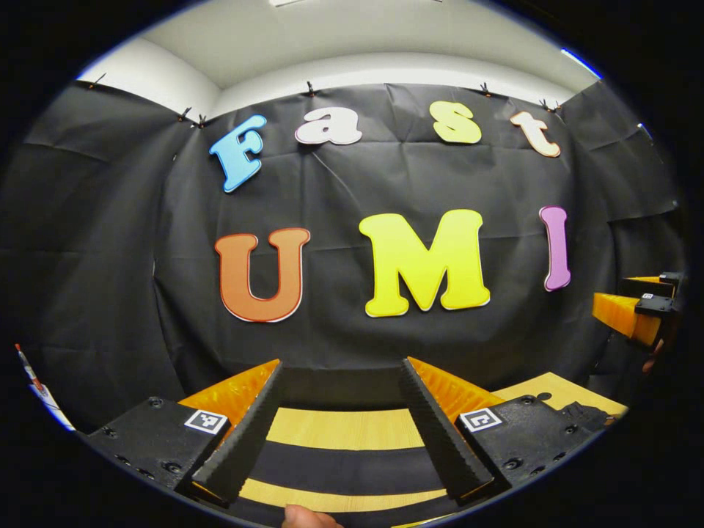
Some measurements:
how far away is the surface at x=383, y=101 from the camera in this shot
Use centimetres.

63.1 cm or so.

Of the light wooden tabletop @ x=341, y=429 and the surface at x=314, y=372, which one is farther from the camera?

Looks like the surface at x=314, y=372.

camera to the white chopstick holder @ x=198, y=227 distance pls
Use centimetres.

This photo doesn't show any white chopstick holder.

Where in the image can you see any black cloth booth wall?

x=392, y=330

